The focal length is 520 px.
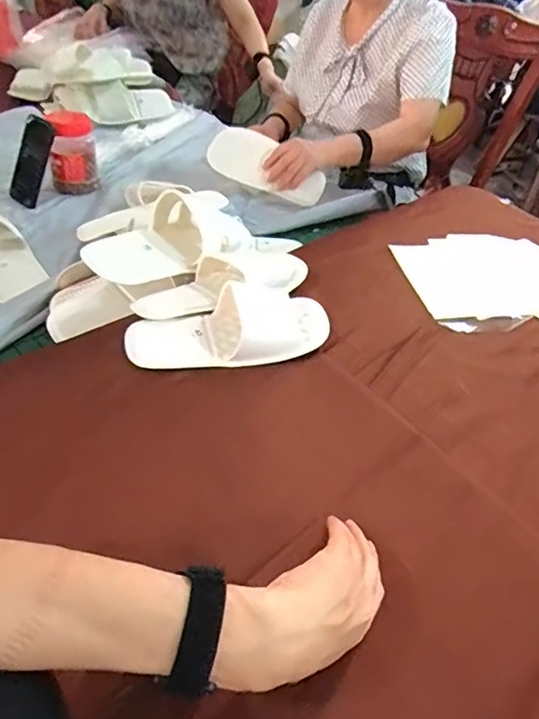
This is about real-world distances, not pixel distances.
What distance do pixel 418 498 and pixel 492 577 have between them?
8.5 cm

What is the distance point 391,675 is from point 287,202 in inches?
34.21

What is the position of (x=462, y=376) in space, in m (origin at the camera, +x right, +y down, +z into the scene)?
(0.220, 0.019, 0.600)

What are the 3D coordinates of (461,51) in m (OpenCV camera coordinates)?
(0.521, -0.836, 1.415)

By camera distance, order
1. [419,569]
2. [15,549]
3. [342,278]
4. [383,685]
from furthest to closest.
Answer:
[342,278] → [419,569] → [383,685] → [15,549]

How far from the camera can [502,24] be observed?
136.1 centimetres

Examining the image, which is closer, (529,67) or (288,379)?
(288,379)

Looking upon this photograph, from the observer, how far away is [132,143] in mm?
1140

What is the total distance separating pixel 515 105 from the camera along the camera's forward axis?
1.439 meters

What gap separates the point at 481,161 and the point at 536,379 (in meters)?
1.136

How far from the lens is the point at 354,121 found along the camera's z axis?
1170 mm

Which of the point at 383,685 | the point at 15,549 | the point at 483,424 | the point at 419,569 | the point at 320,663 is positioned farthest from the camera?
the point at 483,424

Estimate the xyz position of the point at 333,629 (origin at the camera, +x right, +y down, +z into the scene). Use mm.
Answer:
(39, 165, 321)

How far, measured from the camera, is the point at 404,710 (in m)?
0.350

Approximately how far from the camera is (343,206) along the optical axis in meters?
0.996

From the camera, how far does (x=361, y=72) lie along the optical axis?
1165 millimetres

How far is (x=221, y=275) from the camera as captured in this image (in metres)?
0.688

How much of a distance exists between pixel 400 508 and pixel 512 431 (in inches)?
6.45

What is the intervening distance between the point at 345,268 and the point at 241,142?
0.448 metres

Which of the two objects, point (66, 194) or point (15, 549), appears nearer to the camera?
point (15, 549)

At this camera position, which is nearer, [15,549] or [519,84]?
[15,549]

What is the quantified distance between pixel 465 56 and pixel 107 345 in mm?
1372

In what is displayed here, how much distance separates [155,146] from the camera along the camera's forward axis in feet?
3.845
